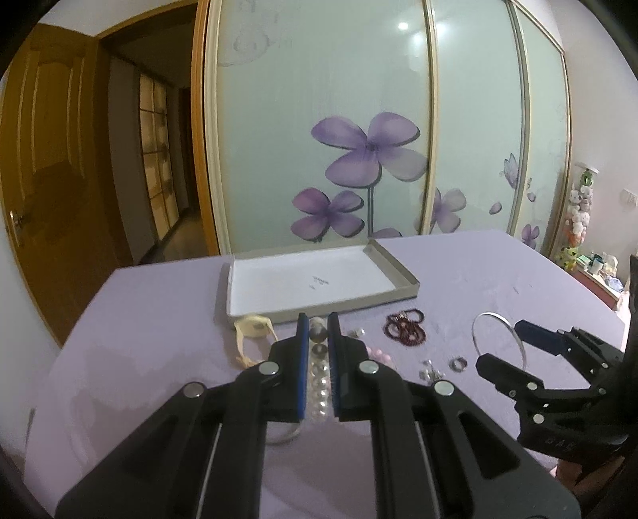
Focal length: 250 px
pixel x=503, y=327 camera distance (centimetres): 29.8
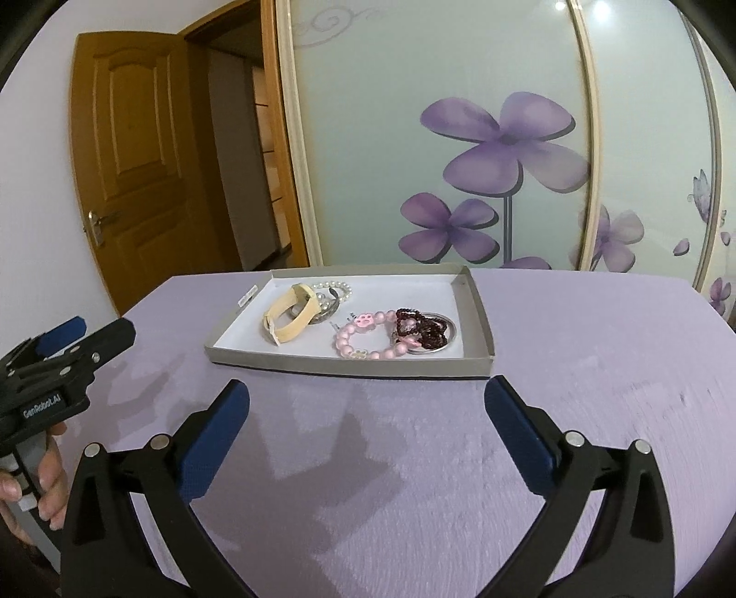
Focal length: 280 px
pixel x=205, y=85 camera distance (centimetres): 125.6
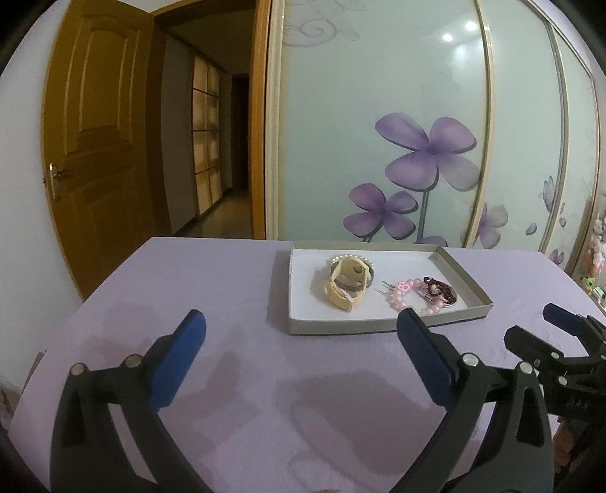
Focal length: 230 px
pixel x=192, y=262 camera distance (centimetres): 37.9
